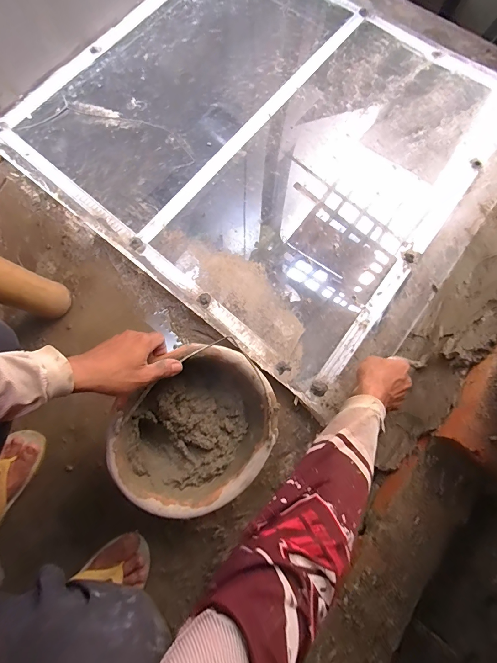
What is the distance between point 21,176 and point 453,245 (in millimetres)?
1035

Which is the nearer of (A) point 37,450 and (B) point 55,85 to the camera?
(A) point 37,450

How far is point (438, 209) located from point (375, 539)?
0.683 metres

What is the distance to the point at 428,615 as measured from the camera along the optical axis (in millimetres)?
697

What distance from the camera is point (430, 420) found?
22.07 inches

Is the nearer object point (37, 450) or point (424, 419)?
point (424, 419)

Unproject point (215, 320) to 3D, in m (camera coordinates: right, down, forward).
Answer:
(-0.072, -0.032, 0.686)

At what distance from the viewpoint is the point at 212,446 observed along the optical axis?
0.562 meters

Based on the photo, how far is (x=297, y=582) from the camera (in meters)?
0.318

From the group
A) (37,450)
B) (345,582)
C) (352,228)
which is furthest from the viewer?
(352,228)

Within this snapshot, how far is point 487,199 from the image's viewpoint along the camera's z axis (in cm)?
73.6

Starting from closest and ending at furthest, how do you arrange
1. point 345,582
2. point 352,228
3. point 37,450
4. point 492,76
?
point 345,582
point 37,450
point 352,228
point 492,76

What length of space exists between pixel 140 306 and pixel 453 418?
0.611 metres

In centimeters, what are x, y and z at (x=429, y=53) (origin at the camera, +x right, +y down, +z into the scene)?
(49.2, -76.5, 80.4)

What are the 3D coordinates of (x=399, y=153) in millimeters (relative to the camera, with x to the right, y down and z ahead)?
(374, -451, 763)

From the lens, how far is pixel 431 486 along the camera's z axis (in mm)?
533

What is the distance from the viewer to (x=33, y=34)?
645 mm

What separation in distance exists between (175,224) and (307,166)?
1.158 ft

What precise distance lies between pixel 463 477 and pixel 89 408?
66.0 cm

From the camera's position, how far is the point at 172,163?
0.738m

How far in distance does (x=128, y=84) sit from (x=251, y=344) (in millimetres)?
742

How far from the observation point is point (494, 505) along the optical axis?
0.714 meters

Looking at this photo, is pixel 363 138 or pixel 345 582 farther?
pixel 363 138
